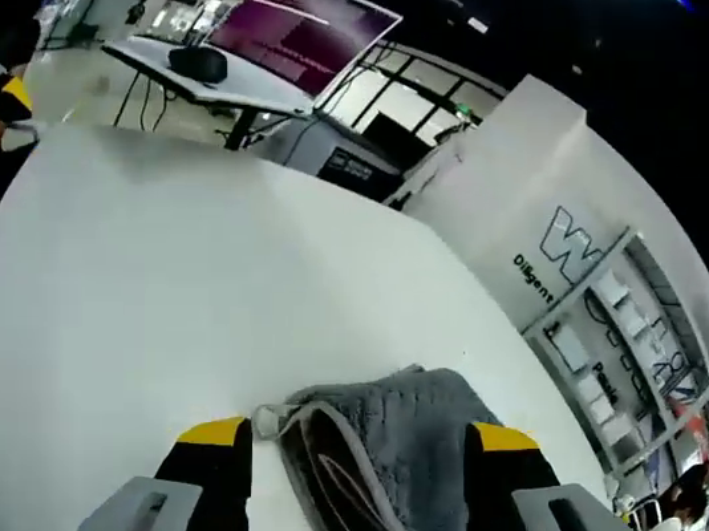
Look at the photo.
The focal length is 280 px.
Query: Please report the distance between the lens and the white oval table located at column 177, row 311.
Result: Roughly 17.2 cm
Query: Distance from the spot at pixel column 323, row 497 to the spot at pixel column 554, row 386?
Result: Roughly 97.1 cm
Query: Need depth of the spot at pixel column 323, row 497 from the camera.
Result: Roughly 12.1 cm
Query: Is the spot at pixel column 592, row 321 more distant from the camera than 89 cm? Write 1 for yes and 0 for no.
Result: 1
